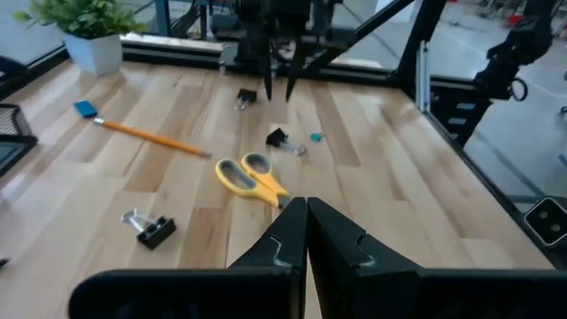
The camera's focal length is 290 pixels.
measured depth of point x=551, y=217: 32.0cm
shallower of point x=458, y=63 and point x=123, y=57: point x=123, y=57
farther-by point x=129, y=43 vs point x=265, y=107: 10.6cm
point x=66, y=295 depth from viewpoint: 22.7cm
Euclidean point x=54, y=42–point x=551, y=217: 83.2cm
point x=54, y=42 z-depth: 54.7cm
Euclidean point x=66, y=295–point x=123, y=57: 51.1cm
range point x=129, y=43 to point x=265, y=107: 35.9cm
